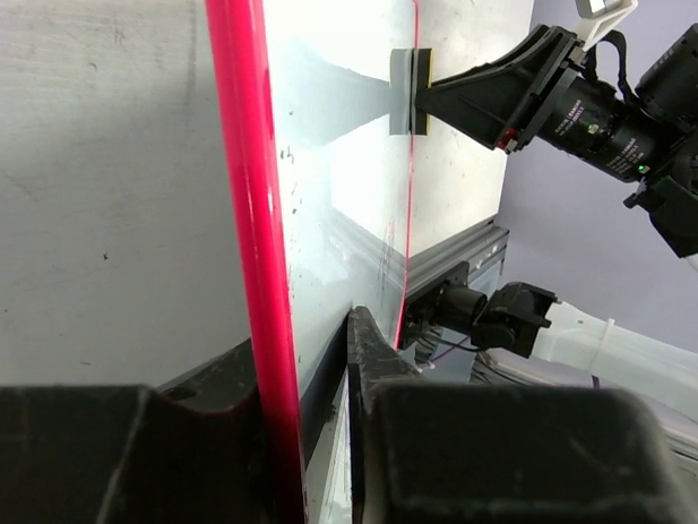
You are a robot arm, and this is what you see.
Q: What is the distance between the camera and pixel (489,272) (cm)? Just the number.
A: 80.8
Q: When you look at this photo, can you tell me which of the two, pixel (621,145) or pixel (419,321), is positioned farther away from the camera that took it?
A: pixel (419,321)
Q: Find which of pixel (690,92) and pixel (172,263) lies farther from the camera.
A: pixel (690,92)
